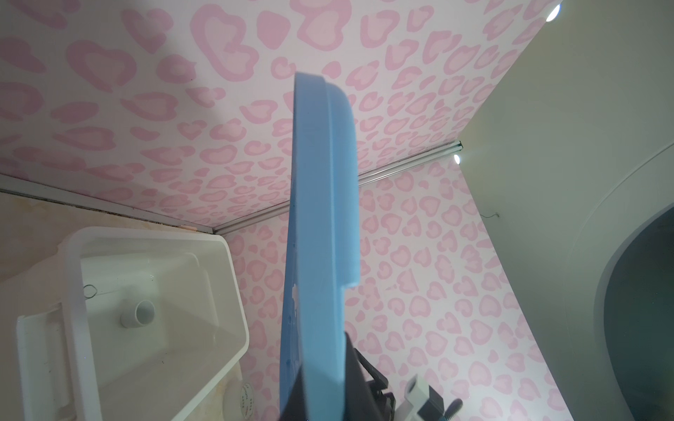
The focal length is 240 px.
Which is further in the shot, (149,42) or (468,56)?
(468,56)

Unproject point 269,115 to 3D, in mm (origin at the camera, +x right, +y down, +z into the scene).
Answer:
(-108, -164, 436)

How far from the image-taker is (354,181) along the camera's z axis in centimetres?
7.5

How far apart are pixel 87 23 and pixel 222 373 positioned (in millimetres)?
463

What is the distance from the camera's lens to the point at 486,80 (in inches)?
22.89

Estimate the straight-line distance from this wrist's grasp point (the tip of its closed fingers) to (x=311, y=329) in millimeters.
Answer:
37

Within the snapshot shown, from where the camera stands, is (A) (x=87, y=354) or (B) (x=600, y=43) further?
(B) (x=600, y=43)

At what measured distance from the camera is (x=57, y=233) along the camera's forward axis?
375 millimetres

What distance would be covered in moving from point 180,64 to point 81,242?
22.2 cm

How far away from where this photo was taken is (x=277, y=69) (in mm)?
357

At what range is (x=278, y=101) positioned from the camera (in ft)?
1.367

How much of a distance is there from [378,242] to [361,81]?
1.789ft

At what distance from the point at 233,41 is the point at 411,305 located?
829 millimetres

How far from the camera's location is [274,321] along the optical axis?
835 mm

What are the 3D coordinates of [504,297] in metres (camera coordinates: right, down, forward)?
(0.595, 0.275, 0.791)

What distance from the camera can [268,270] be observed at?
868mm

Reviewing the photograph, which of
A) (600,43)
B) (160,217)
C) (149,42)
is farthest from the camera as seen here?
(600,43)

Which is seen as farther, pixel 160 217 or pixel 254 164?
pixel 160 217

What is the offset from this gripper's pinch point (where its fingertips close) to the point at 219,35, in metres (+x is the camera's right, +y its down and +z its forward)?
(-0.129, -0.247, 0.189)

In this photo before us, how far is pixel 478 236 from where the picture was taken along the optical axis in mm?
831

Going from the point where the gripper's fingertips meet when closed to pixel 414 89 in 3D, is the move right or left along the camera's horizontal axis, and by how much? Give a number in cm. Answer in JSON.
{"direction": "right", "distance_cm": 19.4}

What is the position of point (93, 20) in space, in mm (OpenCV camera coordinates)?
(-228, -173, 229)

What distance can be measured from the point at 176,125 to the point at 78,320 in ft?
0.913

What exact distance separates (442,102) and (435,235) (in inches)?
16.81

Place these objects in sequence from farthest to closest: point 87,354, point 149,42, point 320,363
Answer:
point 149,42 > point 87,354 > point 320,363

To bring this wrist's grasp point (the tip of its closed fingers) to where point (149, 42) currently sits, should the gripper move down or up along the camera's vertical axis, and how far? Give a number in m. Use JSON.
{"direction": "up", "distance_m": 0.226}

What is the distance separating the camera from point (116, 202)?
20.20 inches
